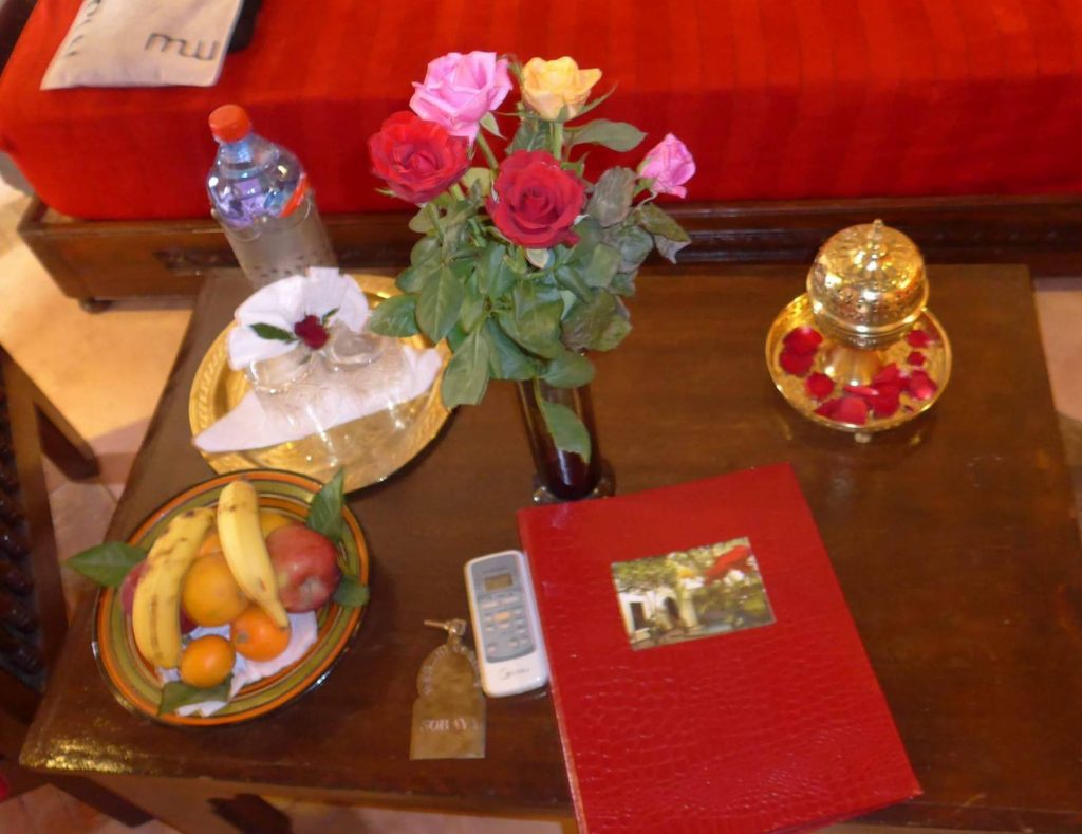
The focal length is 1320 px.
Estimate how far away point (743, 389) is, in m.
1.405
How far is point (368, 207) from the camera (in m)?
1.926
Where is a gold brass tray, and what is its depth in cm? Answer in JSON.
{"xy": [351, 441], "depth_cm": 141.7}
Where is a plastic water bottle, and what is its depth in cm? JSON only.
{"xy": [263, 201], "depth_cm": 148.4}
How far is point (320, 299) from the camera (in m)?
1.374
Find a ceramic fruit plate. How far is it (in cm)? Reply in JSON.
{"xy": [258, 692], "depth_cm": 123.8}
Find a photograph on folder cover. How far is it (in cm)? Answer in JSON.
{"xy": [691, 594], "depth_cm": 124.2}
